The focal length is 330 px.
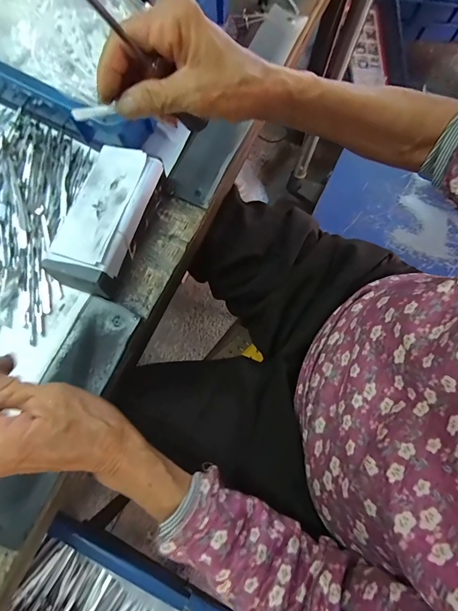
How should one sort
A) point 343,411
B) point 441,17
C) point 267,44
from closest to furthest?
point 343,411 < point 267,44 < point 441,17

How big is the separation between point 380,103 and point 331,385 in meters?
0.248

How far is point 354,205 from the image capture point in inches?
42.20

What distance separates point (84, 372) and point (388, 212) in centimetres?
101.4

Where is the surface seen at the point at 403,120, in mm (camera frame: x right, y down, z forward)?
(145, -154, 280)

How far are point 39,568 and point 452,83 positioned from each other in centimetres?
209.3

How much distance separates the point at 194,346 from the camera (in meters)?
0.994

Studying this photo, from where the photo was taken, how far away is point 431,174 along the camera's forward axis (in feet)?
1.065

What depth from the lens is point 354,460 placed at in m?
0.274

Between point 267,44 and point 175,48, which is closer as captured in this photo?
point 175,48

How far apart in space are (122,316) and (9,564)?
0.221m

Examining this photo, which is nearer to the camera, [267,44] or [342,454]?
[342,454]

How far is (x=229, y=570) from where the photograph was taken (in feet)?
0.757

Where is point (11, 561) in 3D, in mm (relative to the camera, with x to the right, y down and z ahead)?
(-177, 208, 267)

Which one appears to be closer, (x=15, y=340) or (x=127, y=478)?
(x=127, y=478)

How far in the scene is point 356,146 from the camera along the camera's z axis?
1.014 ft

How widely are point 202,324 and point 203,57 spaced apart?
84.4cm

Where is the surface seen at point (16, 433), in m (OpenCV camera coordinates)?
(-0.115, 0.069, 0.179)

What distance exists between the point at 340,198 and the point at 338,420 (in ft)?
3.041

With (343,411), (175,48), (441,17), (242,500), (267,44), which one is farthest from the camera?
(441,17)

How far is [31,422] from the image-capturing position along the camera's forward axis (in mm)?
188

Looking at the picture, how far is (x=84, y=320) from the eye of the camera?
0.323 meters

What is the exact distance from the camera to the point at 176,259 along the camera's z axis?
362mm
